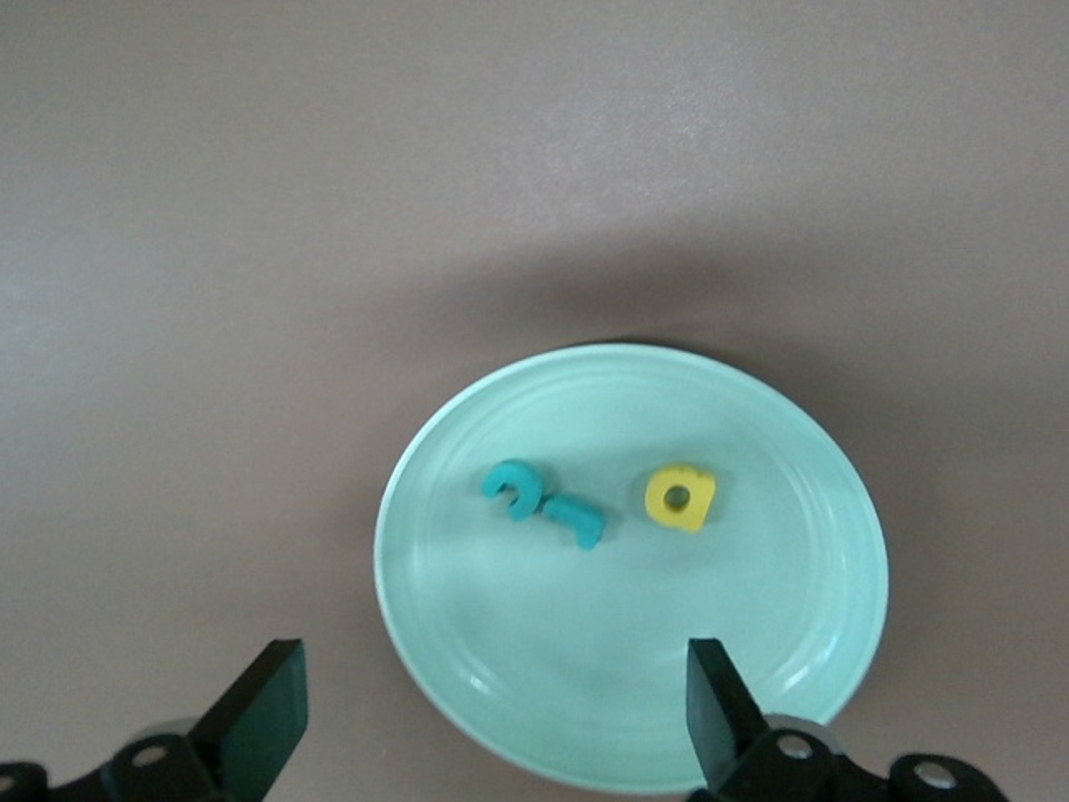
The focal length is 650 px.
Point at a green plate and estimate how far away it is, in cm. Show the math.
Position in the image: (547, 644)
Opposite edges: (408, 669), (846, 458)
Size in pixels = √((846 − 408)² + (669 − 458)²) = 486 px
Physical size ≈ 19.1 cm
Distance = focal length × physical size ÷ size in pixels = 650 × 19.1 ÷ 486 = 25.5 cm
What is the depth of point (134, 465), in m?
0.291
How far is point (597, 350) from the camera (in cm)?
22.1
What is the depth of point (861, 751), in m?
0.280
